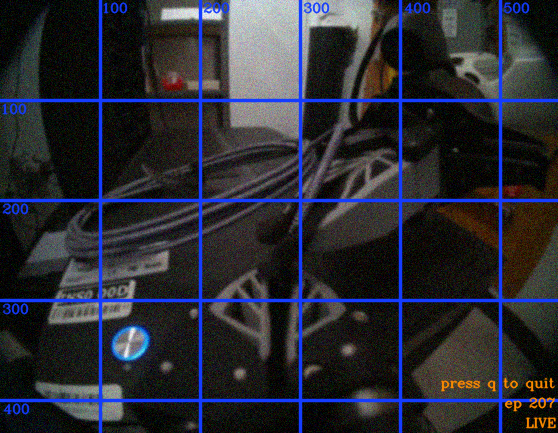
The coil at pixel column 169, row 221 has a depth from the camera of 10.9 cm.
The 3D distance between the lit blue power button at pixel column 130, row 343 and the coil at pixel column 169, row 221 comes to 6.2 cm.
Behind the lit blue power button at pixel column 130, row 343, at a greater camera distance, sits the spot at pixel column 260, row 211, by 10.8 cm.
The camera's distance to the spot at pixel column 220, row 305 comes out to 8.0 cm.
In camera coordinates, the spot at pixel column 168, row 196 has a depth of 20.9 cm.
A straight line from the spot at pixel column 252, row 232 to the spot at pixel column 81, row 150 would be 36.4 cm long.
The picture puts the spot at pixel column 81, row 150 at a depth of 30.1 cm.
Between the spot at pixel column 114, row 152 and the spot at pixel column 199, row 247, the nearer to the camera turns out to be the spot at pixel column 199, row 247.
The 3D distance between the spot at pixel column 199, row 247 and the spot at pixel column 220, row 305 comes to 7.2 cm.
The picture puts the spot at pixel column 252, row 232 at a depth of 16.2 cm.
